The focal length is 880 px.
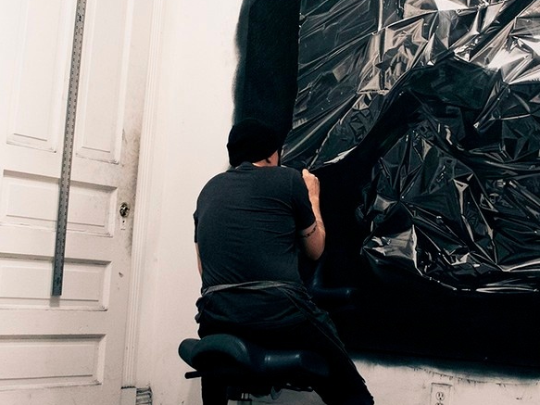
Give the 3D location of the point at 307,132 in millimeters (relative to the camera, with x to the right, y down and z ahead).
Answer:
(137, -259, 3266)

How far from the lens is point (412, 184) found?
303 cm

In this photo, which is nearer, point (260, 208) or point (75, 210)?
point (260, 208)

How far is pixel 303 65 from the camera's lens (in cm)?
329

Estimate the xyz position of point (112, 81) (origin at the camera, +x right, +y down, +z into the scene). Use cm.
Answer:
(-61, -47, 339)

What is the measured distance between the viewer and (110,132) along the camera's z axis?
3.39 metres

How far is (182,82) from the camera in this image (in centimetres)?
363

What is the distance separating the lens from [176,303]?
3546 millimetres

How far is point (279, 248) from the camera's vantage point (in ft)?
8.59

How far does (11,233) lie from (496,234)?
1610 millimetres

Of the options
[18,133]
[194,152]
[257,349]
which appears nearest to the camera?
[257,349]

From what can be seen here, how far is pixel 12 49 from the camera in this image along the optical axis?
9.71 feet

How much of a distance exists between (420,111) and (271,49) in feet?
2.26

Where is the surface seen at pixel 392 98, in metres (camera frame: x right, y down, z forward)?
(0.43, -0.36, 3.08)

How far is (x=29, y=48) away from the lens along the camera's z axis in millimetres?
3024

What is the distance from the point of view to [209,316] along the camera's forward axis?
2.65 m

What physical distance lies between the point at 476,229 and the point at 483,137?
1.00ft

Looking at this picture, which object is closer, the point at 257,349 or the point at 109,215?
the point at 257,349

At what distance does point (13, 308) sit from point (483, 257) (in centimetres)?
158

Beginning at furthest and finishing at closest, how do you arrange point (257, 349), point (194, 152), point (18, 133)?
point (194, 152) > point (18, 133) > point (257, 349)

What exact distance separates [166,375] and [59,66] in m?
1.28

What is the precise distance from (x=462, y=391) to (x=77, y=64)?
177 cm

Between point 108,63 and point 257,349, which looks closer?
point 257,349
